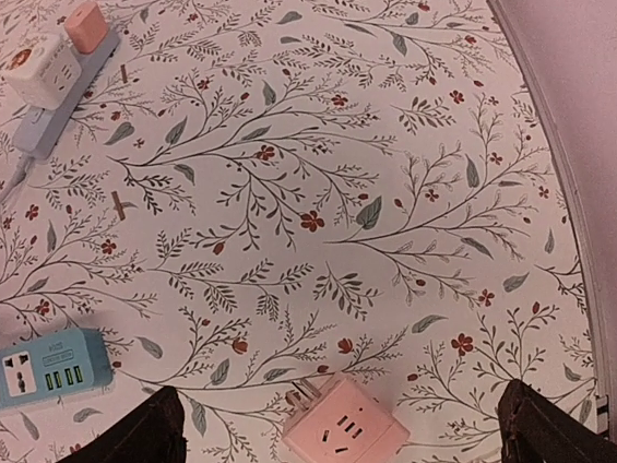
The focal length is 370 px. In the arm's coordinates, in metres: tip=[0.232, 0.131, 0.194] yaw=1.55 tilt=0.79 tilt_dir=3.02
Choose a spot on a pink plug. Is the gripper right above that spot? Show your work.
Pink plug: at (339, 430)
Spot straight below the gripper: (316, 372)
Gap right in the picture ~ 0.011 m
Gap up in the picture ~ -0.034 m
Picture right, in the arm's axes = (cos(yaw), sin(yaw)) = (cos(1.55), sin(1.55)) = (0.021, 1.000)
Picture up, in the arm's axes = (-sin(yaw), cos(yaw)) = (-1.000, 0.021)
Move = gap right * picture right + gap up * picture up = 0.011 * (0.021, 1.000) + (-0.034) * (-1.000, 0.021) = (0.034, 0.010) m
Goal = tip + move = (0.232, 0.131) + (0.034, 0.010) = (0.266, 0.141) m
Distance to move = sqrt(0.034**2 + 0.010**2) = 0.035 m
Lined up (within 0.02 m)? 0.035 >= 0.02, so no
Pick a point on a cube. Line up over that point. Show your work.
Cube: at (43, 72)
Spot straight below the gripper: (316, 372)
Gap right in the picture ~ -0.256 m
Gap up in the picture ~ 0.232 m
Picture right, in the arm's axes = (cos(yaw), sin(yaw)) = (cos(1.55), sin(1.55)) = (0.021, 1.000)
Picture up, in the arm's axes = (-sin(yaw), cos(yaw)) = (-1.000, 0.021)
Move = gap right * picture right + gap up * picture up = -0.256 * (0.021, 1.000) + 0.232 * (-1.000, 0.021) = (-0.237, -0.251) m
Goal = tip + move = (0.232, 0.131) + (-0.237, -0.251) = (-0.005, -0.120) m
Distance to move = sqrt((-0.237)**2 + (-0.251)**2) = 0.345 m
Lined up already (within 0.02 m)? 0.345 >= 0.02, so no
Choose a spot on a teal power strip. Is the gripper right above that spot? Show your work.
Teal power strip: at (64, 363)
Spot straight below the gripper: (316, 372)
Gap right in the picture ~ -0.196 m
Gap up in the picture ~ -0.007 m (measured parallel to the ground, though from here the point appears above the landing spot)
Picture right, in the arm's axes = (cos(yaw), sin(yaw)) = (cos(1.55), sin(1.55)) = (0.021, 1.000)
Picture up, in the arm's axes = (-sin(yaw), cos(yaw)) = (-1.000, 0.021)
Move = gap right * picture right + gap up * picture up = -0.196 * (0.021, 1.000) + (-0.007) * (-1.000, 0.021) = (0.003, -0.196) m
Goal = tip + move = (0.232, 0.131) + (0.003, -0.196) = (0.235, -0.065) m
Distance to move = sqrt(0.003**2 + (-0.196)**2) = 0.196 m
Lined up (within 0.02 m)? 0.196 >= 0.02, so no
